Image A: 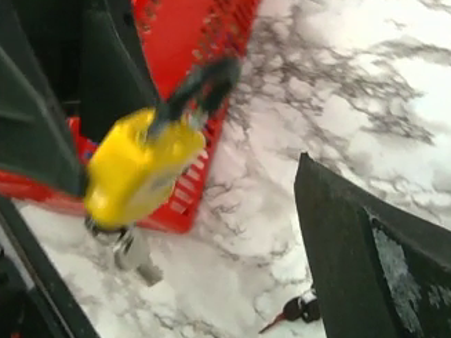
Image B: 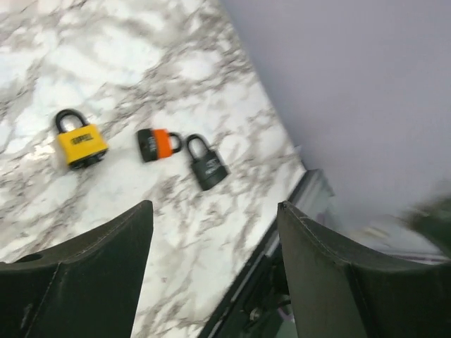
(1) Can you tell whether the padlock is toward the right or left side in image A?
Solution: left
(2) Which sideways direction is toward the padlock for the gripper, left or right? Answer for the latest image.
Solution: left
